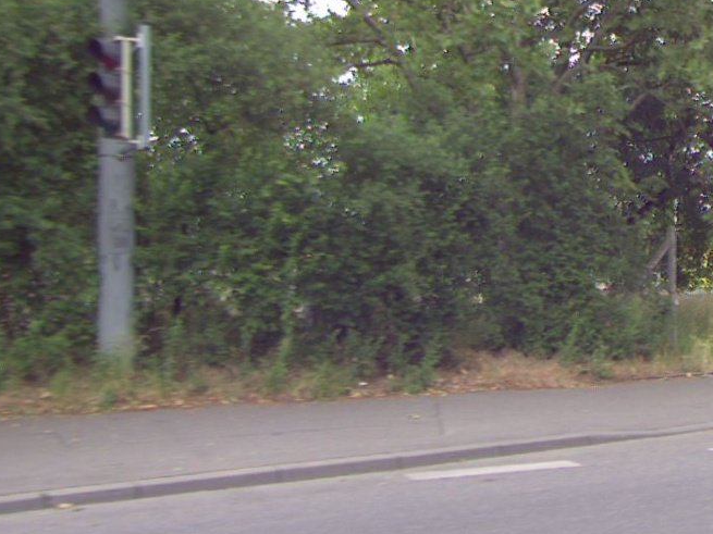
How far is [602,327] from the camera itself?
14.0m

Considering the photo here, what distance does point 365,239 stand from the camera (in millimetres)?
12107

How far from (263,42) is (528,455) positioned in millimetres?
5757

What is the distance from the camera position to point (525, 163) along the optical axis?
554 inches

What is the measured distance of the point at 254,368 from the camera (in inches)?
464

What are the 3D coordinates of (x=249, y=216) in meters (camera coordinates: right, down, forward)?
(-1.10, -0.51, 11.68)

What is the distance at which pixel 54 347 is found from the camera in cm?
1108

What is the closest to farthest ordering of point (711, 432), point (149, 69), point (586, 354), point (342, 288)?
1. point (711, 432)
2. point (149, 69)
3. point (342, 288)
4. point (586, 354)

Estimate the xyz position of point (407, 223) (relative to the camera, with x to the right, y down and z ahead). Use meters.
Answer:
(0.61, -0.47, 12.25)

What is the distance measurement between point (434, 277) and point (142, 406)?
12.8 ft

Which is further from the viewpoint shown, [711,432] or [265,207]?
[265,207]

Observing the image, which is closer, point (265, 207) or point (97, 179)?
point (265, 207)

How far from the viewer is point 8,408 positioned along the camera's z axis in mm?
10294

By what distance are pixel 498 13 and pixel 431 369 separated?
4113 millimetres

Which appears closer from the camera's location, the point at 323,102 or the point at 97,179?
the point at 323,102

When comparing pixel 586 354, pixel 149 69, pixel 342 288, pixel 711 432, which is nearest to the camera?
pixel 711 432

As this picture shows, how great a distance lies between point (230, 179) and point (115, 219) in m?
1.20

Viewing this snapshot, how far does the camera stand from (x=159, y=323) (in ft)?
38.1

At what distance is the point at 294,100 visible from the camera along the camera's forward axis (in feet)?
36.8

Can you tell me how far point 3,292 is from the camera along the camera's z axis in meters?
11.6

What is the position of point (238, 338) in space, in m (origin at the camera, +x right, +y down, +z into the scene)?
(-1.18, 0.72, 11.44)

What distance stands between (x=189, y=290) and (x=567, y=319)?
4933mm

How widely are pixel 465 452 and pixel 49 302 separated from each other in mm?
4914
